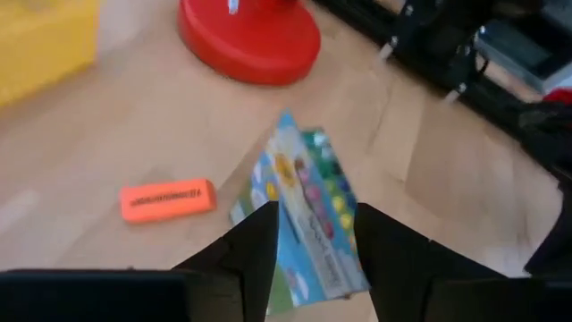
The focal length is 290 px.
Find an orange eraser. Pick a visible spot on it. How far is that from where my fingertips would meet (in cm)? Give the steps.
Where the fingertips would meet: pixel (315, 214), depth ~ 11.0 cm
Orange eraser: pixel (159, 201), depth ~ 19.2 cm
Ahead = object depth - fingertip depth = 19.2 - 11.0 = 8.2 cm
Right of the fingertips ~ -9.6 cm
Down from the fingertips ~ 0.6 cm
Distance = sqrt(ahead**2 + right**2 + down**2) = sqrt(8.2**2 + (-9.6)**2 + 0.6**2) = 12.6 cm
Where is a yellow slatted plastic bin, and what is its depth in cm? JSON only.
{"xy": [48, 27], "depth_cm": 17.1}
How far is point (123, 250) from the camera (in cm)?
17.6
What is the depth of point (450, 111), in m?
0.389
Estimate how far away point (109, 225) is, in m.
0.180
